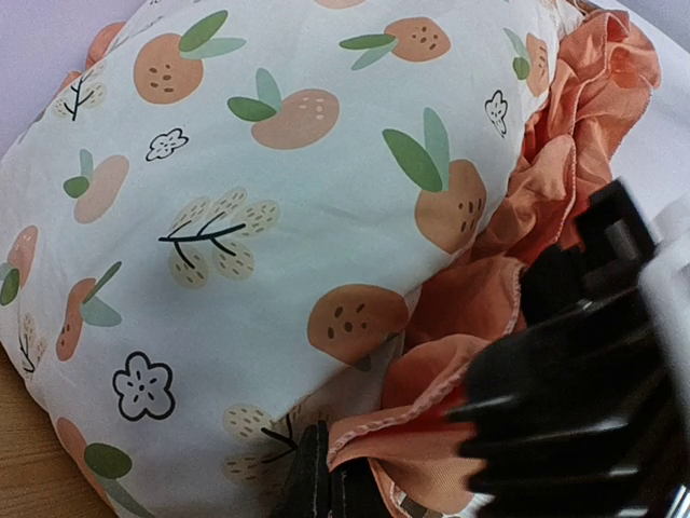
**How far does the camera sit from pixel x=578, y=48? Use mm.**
198 millimeters.

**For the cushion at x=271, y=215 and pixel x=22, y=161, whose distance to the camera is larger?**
Pixel x=22, y=161.

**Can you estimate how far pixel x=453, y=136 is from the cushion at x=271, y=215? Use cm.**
8.4 centimeters.

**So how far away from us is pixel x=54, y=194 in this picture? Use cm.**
15.8 centimeters.

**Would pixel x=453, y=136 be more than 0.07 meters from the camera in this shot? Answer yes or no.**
Yes.

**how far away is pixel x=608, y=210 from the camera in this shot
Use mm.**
96 millimeters.

